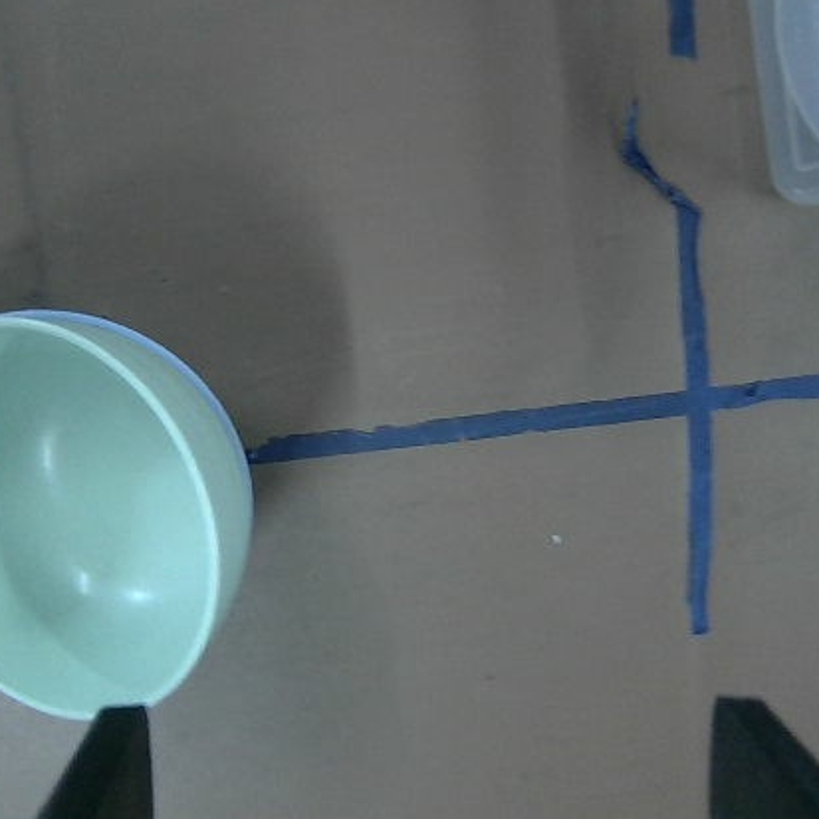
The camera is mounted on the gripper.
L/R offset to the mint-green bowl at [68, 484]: Left by 12 cm
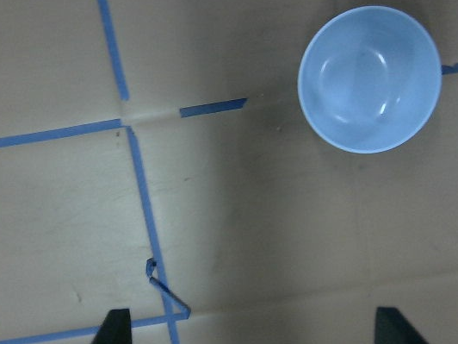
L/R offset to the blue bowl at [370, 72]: Right by 14 cm
